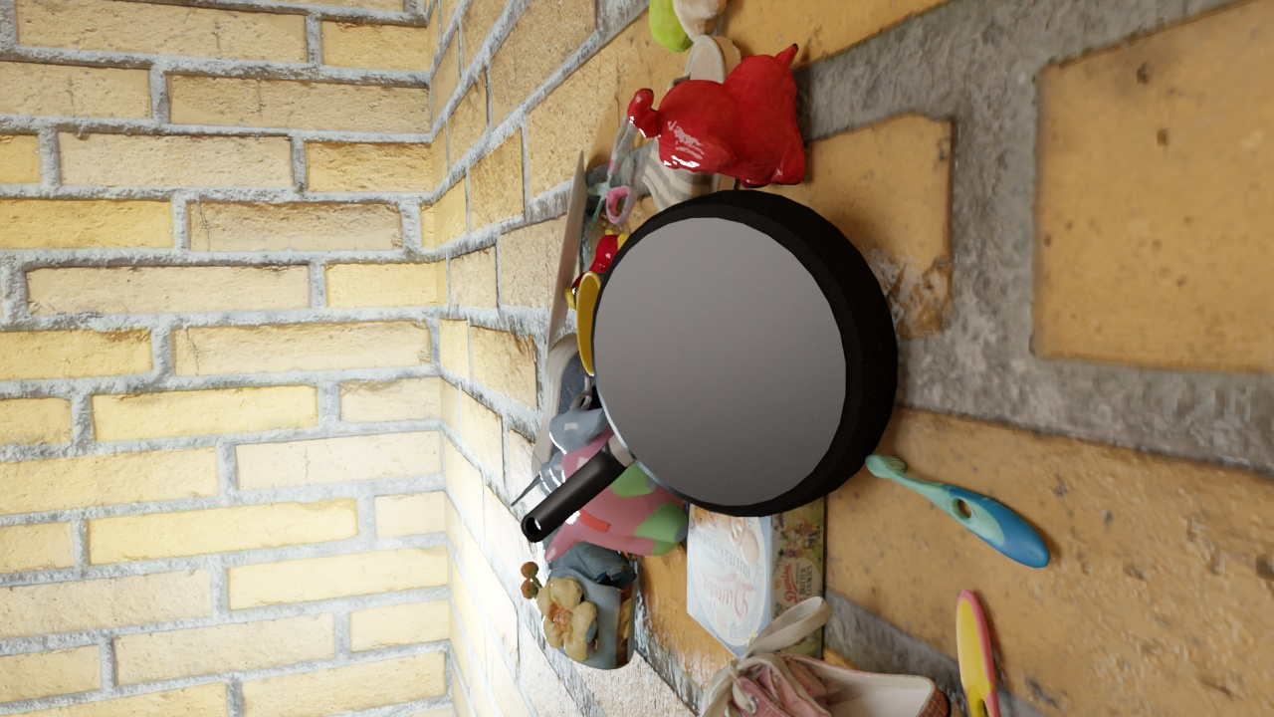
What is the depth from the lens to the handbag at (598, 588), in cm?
101.1
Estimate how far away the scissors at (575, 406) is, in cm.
88.3
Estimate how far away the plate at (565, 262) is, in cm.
105.8
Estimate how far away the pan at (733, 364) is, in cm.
60.7
